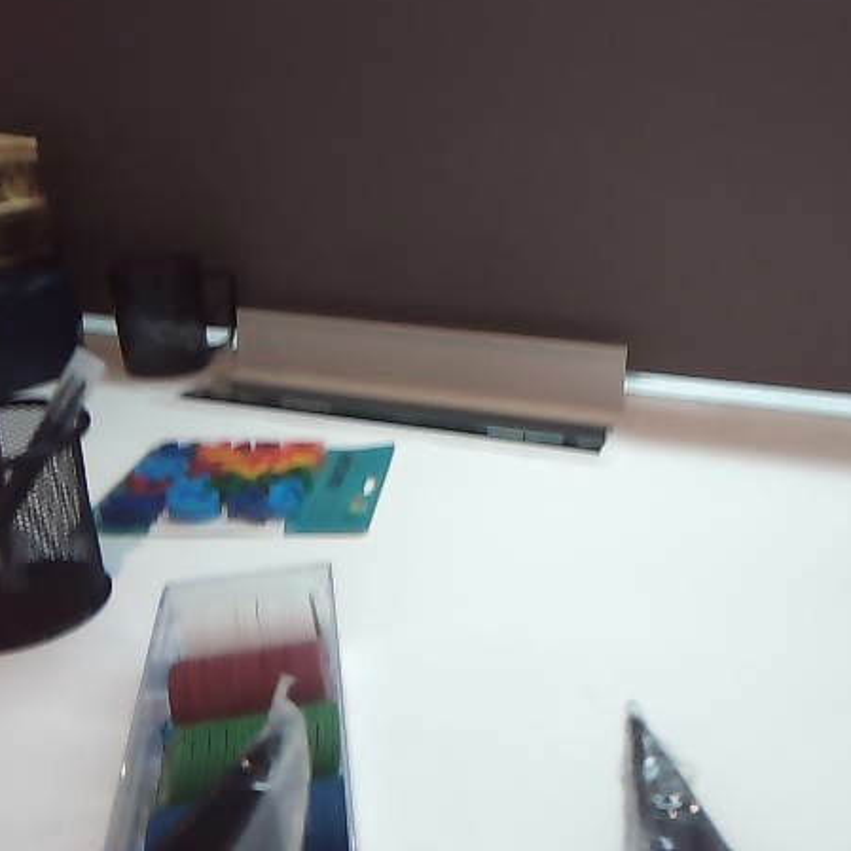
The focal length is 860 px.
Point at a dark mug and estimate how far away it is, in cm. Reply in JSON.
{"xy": [160, 292], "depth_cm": 76.6}
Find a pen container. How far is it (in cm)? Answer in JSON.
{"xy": [8, 590], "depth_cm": 40.9}
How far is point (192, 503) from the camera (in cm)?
53.6
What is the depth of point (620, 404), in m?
0.717
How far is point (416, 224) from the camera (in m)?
0.754
